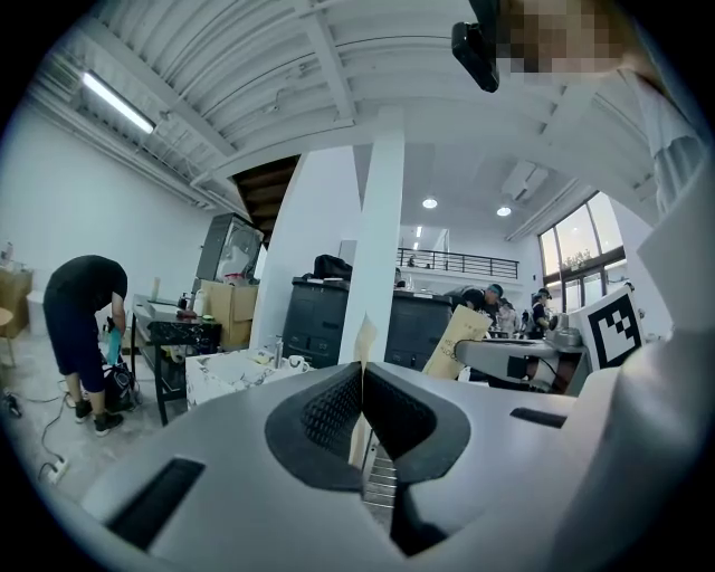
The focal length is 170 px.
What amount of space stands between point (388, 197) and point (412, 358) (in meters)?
1.089

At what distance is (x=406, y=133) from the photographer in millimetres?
1212

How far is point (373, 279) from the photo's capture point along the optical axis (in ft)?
2.795

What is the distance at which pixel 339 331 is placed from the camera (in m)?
1.182

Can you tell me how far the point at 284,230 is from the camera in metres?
1.405

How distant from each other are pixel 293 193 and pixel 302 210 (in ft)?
0.681

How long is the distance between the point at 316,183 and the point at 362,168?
3201 mm

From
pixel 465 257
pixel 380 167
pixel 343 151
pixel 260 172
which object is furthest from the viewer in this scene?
pixel 465 257

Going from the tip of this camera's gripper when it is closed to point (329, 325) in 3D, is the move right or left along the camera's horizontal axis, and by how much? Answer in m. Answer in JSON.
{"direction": "left", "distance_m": 0.225}

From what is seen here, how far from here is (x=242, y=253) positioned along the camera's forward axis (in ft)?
6.279

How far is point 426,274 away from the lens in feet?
20.925

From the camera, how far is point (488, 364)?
0.137 meters

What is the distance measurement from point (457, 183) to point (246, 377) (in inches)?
251.88

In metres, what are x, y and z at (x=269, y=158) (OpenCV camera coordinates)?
(-1.074, -1.487, 1.627)

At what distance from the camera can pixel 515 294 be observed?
202.96 inches

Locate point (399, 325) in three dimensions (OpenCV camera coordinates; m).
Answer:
(0.291, 0.321, 1.164)

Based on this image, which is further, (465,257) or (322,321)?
(465,257)

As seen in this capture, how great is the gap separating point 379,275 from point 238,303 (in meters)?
1.083

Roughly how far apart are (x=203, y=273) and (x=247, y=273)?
558 millimetres

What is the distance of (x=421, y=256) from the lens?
7035mm

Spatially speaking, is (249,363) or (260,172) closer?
(249,363)

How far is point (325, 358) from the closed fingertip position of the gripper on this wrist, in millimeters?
1186

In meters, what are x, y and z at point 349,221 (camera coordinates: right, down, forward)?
(-0.186, -1.144, 3.138)

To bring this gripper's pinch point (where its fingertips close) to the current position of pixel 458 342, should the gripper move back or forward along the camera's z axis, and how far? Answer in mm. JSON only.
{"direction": "forward", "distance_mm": 69}

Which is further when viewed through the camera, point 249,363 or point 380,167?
point 380,167

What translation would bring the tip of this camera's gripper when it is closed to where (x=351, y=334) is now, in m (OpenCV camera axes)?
(-0.045, 0.217, 0.711)

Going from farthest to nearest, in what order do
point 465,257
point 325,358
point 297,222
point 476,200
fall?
point 465,257
point 476,200
point 297,222
point 325,358
